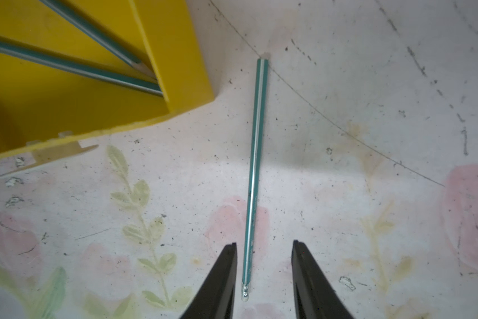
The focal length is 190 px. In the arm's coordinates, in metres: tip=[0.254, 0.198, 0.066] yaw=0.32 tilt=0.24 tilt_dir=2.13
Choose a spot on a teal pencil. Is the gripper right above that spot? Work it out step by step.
Teal pencil: at (67, 13)
Going straight down, the gripper lands at: (267, 198)
Error right in the picture: about -0.124 m
Error up in the picture: about 0.119 m
Picture right, in the arm's axes = (cos(yaw), sin(yaw)) = (cos(0.32), sin(0.32)) = (0.949, 0.315)
Picture up, in the arm's axes = (-sin(yaw), cos(yaw)) = (-0.315, 0.949)
Move = error right * picture right + error up * picture up = -0.124 * (0.949, 0.315) + 0.119 * (-0.315, 0.949) = (-0.155, 0.074) m
Target = tip + move = (0.254, 0.198) + (-0.155, 0.074) = (0.099, 0.272) m
Length of the move = sqrt((-0.155)^2 + 0.074^2) = 0.172 m
Lined up (within 0.02 m)? 0.172 >= 0.02, so no
